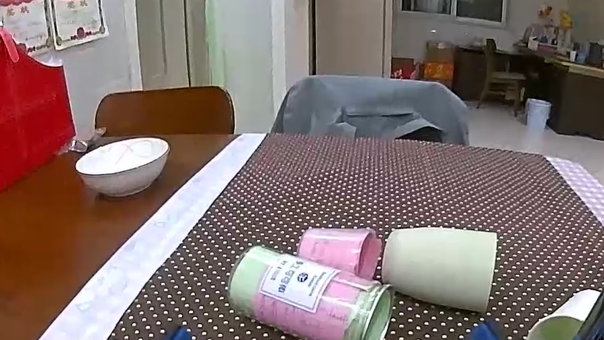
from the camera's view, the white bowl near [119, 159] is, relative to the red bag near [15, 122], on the right.
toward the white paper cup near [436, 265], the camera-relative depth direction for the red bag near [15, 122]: closer
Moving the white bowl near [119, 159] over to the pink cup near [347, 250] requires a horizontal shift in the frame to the right.
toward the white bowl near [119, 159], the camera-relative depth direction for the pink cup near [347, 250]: farther
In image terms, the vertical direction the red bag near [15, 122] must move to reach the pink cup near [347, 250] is down.
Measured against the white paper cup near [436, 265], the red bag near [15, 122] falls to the left in the image.
